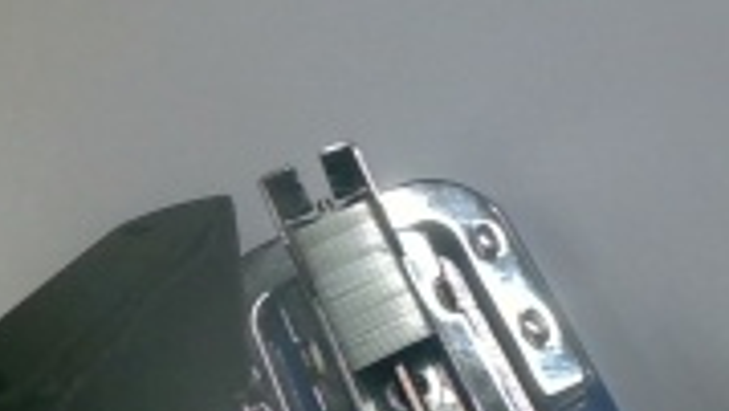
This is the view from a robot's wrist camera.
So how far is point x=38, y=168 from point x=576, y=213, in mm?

Going straight from point x=38, y=168 to point x=576, y=213 covers 107 millimeters.

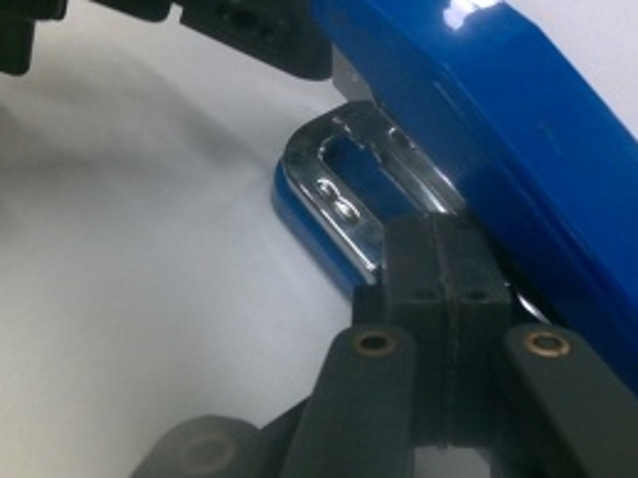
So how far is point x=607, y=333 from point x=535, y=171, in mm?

Going straight from point x=607, y=333 to point x=535, y=171 covers 27 millimeters.

